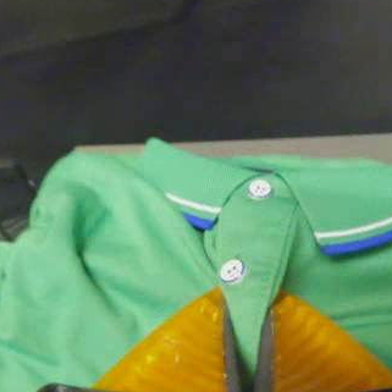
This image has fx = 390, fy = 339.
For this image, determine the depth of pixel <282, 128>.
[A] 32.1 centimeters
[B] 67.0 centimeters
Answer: B
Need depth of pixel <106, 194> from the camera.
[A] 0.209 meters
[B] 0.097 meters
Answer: A
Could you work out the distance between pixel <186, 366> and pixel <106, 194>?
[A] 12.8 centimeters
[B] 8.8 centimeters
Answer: A
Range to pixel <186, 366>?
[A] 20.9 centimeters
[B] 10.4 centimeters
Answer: B
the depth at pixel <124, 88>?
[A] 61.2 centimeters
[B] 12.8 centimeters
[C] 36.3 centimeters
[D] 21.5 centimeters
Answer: A
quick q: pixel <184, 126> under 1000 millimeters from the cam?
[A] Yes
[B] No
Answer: A
